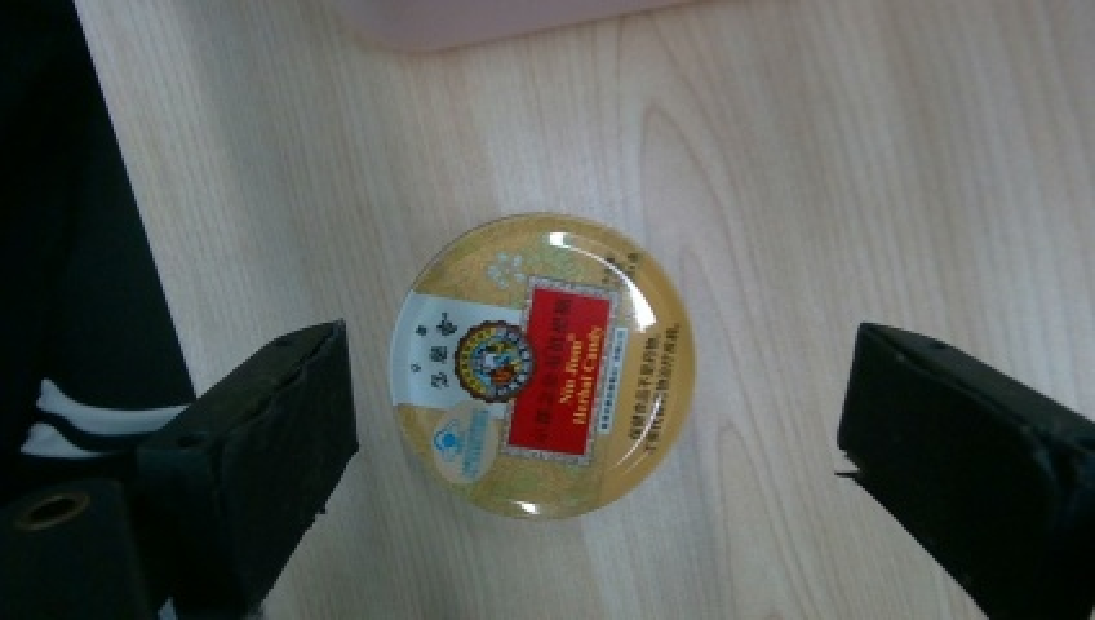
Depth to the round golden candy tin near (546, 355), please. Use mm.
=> Roughly 126 millimetres from the viewpoint.
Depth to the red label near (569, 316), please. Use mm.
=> Roughly 126 millimetres from the viewpoint.
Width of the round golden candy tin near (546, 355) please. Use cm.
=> The round golden candy tin near (546, 355): about 7 centimetres.
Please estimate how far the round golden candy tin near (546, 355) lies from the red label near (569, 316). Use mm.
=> 10 millimetres or so.
